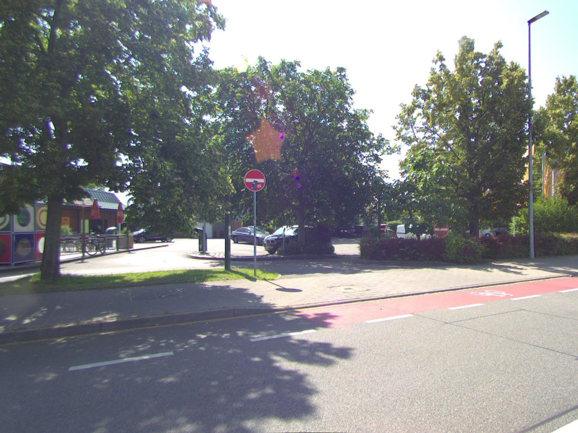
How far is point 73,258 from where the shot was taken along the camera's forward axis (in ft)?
59.1

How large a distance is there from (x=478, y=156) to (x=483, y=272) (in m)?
7.00

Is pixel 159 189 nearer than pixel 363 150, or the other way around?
pixel 159 189

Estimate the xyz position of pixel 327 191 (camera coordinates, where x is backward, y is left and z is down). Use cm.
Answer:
(-1766, -193, -118)

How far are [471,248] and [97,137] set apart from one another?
503 inches

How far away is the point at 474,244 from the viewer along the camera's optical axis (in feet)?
43.9

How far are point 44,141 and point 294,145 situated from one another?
15.4 meters

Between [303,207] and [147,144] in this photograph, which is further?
[303,207]

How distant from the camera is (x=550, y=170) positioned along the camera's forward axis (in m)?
22.4

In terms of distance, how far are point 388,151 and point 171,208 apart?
12.2m

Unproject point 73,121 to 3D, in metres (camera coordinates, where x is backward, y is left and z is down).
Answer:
(-8.11, 4.68, -1.98)

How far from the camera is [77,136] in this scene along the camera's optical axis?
9453mm

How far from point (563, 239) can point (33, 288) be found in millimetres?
20923

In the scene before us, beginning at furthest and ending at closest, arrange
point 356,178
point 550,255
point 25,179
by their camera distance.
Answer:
point 356,178 → point 550,255 → point 25,179

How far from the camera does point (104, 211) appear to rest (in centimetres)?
4284

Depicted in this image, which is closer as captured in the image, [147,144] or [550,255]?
[147,144]

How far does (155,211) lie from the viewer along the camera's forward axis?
9.29 metres

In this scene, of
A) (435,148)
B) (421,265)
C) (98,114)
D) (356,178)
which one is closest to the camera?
(98,114)

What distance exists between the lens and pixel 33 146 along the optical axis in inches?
367

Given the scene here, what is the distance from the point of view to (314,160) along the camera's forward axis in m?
17.8

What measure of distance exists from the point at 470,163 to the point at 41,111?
1666 cm

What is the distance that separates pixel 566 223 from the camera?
1961 cm

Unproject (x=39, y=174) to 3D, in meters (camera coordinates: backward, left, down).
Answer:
(-9.12, 6.04, -0.97)
